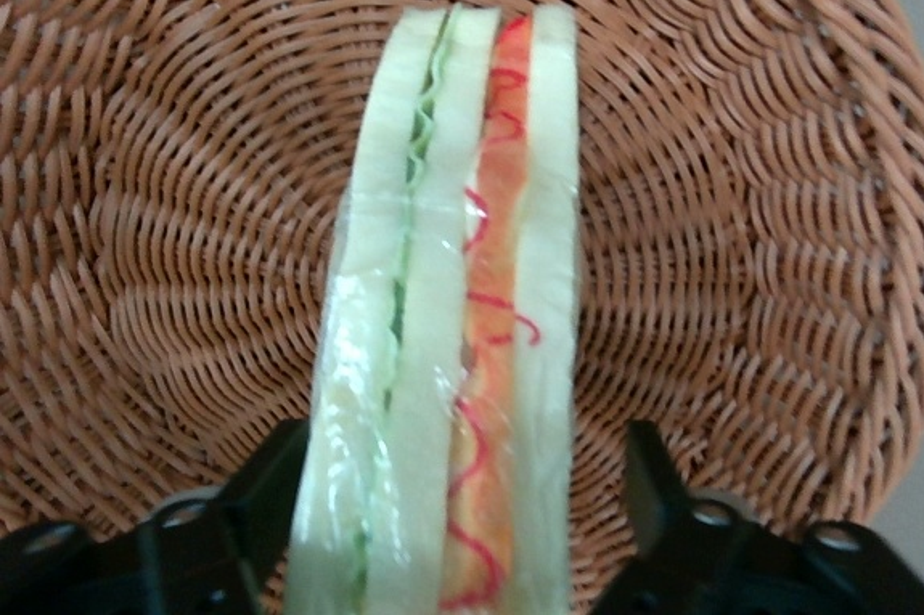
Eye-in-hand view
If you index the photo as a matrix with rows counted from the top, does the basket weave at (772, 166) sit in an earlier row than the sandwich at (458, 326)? yes
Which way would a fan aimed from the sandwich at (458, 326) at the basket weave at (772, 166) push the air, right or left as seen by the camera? right
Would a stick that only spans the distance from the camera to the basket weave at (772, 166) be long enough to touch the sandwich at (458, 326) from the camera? yes
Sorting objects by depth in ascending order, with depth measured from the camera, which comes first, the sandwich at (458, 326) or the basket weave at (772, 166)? the sandwich
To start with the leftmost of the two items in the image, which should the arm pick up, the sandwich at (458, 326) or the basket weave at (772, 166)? the sandwich
